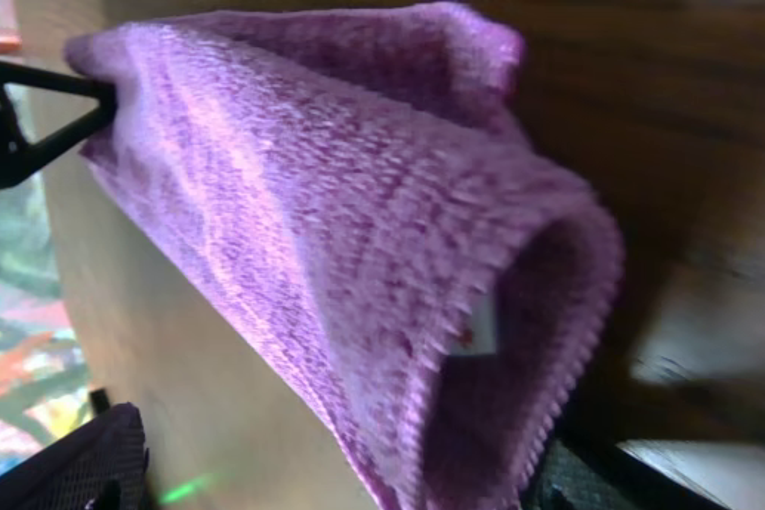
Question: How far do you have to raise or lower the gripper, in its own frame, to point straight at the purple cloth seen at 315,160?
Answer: up by 2.1 inches

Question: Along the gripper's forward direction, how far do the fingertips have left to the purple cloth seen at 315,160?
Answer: roughly 0.2 inches

